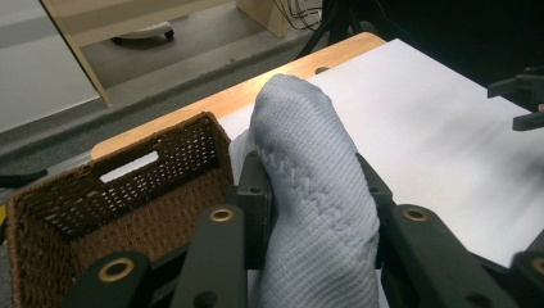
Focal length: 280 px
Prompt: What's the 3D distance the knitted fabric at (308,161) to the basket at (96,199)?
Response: 41.6 cm

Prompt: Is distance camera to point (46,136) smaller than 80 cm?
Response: no

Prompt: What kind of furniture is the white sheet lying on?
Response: A light wooden table

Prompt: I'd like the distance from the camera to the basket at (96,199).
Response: 39.4 cm

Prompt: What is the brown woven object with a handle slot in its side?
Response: A basket

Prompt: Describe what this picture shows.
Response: A black robotic gripper holds a pale blue-grey textured cloth beside a brown woven basket, over a wooden table partly covered by a white sheet.

